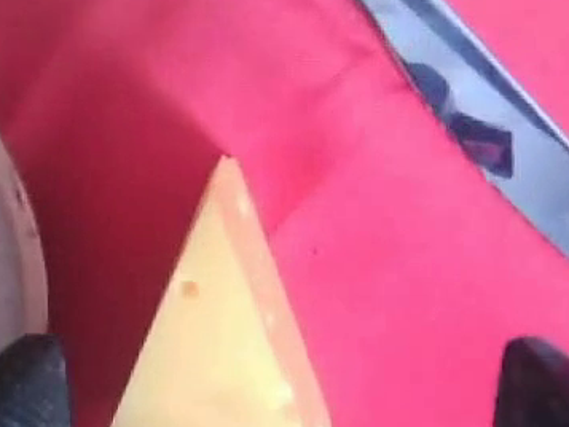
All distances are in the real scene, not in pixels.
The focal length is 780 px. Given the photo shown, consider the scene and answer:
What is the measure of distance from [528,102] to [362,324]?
58mm

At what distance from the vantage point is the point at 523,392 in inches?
4.29

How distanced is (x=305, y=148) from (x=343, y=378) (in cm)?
5.4

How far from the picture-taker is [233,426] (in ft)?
0.480

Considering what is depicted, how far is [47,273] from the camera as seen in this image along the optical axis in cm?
17.1

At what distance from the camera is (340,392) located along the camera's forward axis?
0.587ft

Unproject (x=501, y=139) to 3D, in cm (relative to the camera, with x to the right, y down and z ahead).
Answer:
(4.3, -1.5, 15.6)

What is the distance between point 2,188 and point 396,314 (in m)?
0.085

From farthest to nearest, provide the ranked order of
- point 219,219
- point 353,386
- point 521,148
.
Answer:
point 353,386 → point 521,148 → point 219,219

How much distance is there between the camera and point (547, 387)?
3.98 inches

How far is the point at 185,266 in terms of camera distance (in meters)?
0.136

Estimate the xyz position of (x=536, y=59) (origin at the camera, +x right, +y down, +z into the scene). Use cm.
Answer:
(4.9, -3.0, 15.1)

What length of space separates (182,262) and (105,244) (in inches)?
1.51

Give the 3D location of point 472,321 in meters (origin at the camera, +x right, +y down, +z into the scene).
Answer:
(0.040, 0.023, 0.171)

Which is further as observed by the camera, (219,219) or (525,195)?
(525,195)

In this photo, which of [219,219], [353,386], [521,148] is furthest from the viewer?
[353,386]

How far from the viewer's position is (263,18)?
0.151 meters

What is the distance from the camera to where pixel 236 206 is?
0.149m

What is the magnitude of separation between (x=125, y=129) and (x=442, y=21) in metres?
0.067

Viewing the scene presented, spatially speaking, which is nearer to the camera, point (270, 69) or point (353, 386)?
point (270, 69)

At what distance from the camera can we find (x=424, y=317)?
0.563 feet

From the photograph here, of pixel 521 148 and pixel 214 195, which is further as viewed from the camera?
pixel 521 148
